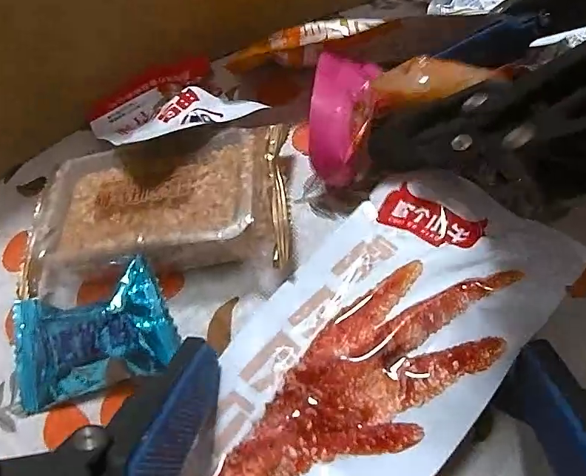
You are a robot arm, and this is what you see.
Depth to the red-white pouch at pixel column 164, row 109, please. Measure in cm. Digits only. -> 17.9
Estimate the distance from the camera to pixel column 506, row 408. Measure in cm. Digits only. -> 11.1
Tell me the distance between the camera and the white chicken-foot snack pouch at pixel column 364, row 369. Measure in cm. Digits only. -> 10.7
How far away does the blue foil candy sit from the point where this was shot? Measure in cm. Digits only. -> 12.4
